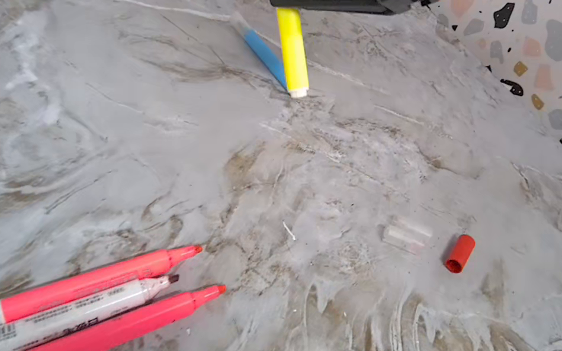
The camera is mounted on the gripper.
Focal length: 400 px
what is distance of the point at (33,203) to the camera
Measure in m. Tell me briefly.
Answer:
From where the picture was taken, the point at (33,203) is about 0.286 meters away.
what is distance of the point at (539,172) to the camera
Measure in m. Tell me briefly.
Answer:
From where the picture was taken, the point at (539,172) is about 0.505 meters away.
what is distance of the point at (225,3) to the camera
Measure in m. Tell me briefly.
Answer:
From where the picture was taken, the point at (225,3) is about 0.522 meters away.
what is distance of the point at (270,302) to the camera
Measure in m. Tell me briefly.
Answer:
From where the picture was taken, the point at (270,302) is about 0.290 meters away.
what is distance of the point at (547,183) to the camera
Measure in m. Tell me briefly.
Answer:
From where the picture was taken, the point at (547,183) is about 0.496 meters away.
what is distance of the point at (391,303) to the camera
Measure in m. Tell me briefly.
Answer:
From where the picture was taken, the point at (391,303) is about 0.318 meters away.
